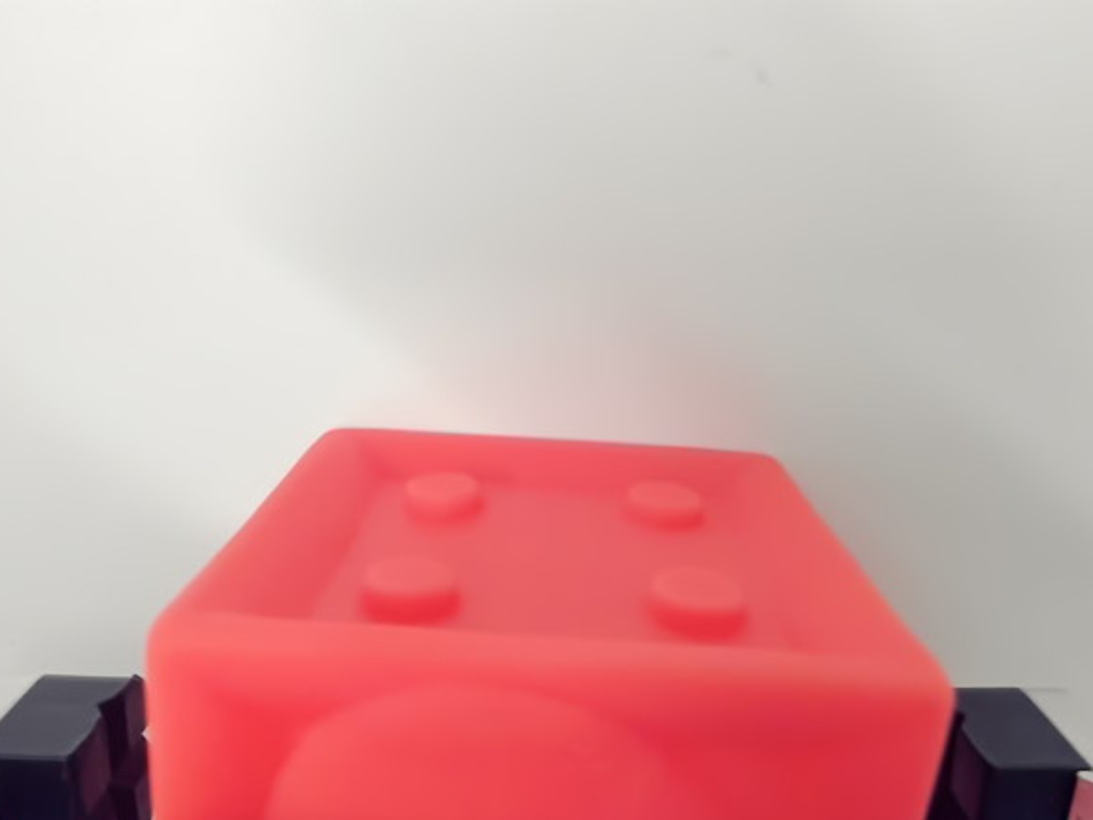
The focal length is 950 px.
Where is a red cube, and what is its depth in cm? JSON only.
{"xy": [480, 671], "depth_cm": 6.5}
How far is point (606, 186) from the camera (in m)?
0.105
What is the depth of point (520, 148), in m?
0.104
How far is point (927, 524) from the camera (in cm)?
11.7
